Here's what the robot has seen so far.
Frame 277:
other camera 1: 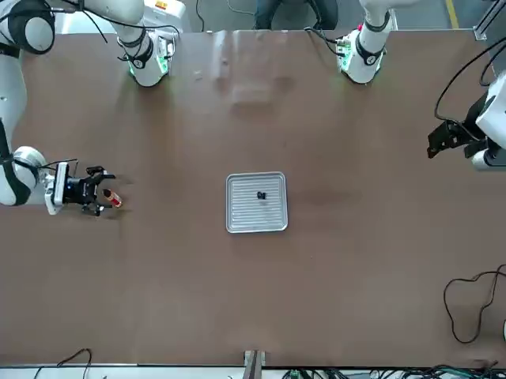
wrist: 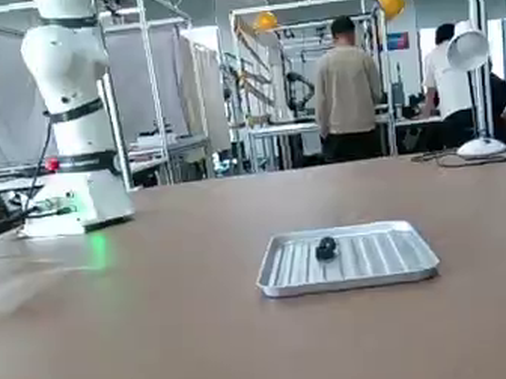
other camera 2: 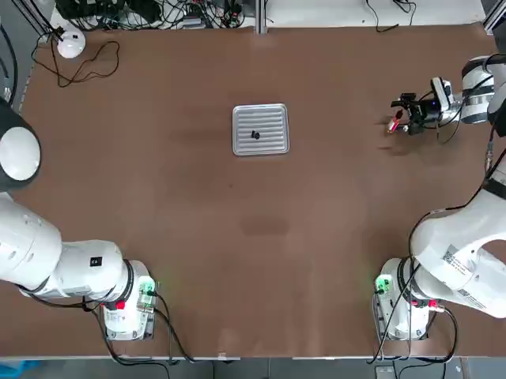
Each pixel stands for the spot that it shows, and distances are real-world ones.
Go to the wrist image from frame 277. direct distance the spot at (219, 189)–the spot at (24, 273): 0.75 meters.
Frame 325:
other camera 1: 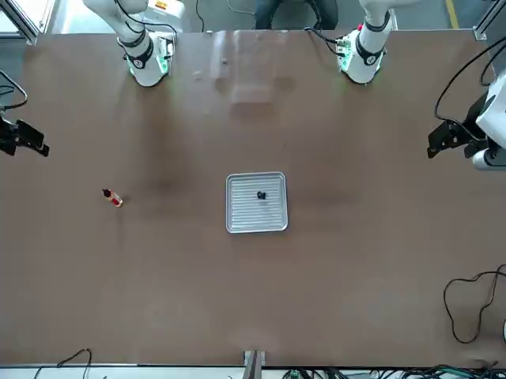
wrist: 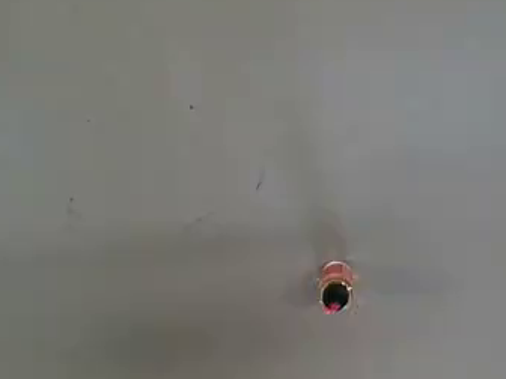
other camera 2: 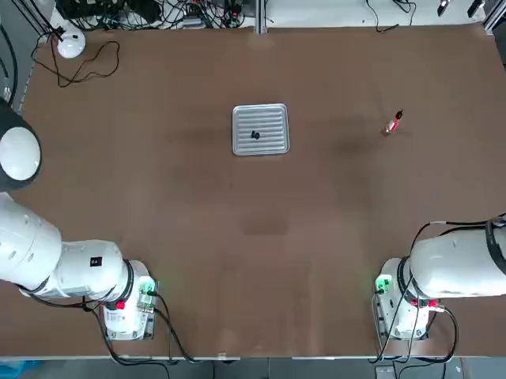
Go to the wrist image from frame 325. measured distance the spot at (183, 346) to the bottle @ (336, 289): 0.19 meters.
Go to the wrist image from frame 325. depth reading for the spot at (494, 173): 0.55 meters.
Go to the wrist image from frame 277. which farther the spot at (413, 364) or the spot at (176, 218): The spot at (176, 218).
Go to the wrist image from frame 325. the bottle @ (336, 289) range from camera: 0.53 meters.
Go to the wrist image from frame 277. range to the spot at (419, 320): 0.48 meters.
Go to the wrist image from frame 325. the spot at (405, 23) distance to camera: 0.56 meters.
